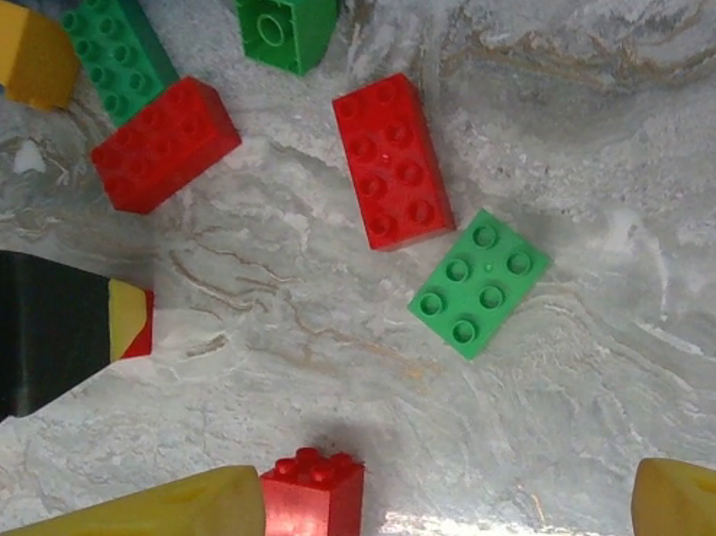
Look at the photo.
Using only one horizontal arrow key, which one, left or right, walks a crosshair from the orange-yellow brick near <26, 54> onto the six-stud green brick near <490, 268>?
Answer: right
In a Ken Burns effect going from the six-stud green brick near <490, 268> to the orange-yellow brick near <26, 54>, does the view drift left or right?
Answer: left
